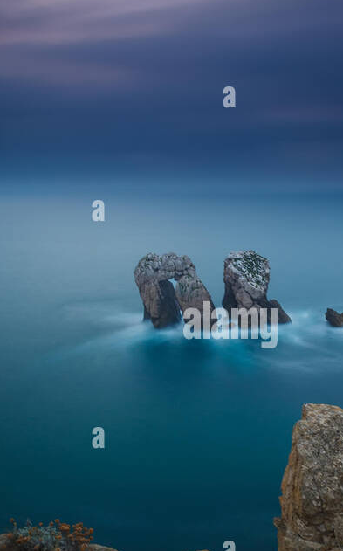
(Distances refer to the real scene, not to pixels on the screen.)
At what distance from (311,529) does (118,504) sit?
137ft

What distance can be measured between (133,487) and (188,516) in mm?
6522

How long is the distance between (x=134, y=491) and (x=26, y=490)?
865 centimetres

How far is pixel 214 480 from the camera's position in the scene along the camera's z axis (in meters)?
53.3

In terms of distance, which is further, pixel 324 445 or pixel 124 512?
pixel 124 512

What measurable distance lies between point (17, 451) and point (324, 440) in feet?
165

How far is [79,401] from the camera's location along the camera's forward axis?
2790 inches

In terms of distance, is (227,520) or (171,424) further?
(171,424)

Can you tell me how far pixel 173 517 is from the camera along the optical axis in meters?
48.1

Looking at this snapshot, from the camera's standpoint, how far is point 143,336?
261ft

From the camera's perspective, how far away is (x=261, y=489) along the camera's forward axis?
171 ft

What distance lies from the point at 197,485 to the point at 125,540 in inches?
348

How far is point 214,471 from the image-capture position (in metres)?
54.7

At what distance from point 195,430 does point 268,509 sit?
1484cm

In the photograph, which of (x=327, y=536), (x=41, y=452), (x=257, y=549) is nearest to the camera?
(x=327, y=536)

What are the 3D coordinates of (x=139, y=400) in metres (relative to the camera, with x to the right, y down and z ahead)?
(-3.53, 13.93, 71.04)

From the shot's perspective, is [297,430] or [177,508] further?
[177,508]

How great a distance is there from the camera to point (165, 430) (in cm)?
6315

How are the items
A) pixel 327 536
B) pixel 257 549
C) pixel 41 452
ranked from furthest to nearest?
pixel 41 452 → pixel 257 549 → pixel 327 536

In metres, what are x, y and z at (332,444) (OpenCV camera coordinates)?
(3.00, 3.18, 11.67)

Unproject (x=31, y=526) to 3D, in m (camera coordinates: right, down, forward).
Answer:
(-2.49, 4.49, 11.40)

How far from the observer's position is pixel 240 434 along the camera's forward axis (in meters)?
63.8

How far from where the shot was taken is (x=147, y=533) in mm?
46367
